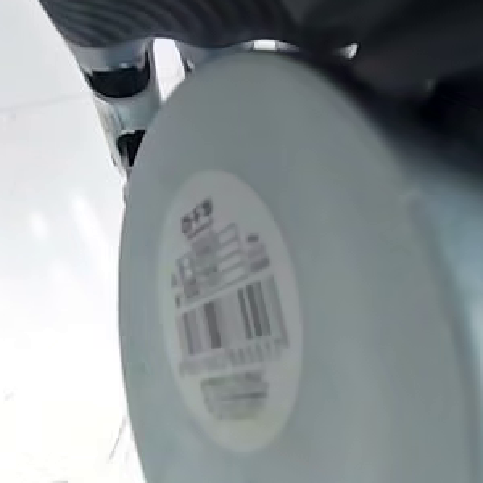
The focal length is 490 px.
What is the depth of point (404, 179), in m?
0.06
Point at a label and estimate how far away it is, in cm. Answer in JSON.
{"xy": [229, 288], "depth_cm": 8.1}
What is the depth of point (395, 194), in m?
0.06
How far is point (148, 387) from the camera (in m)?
0.10
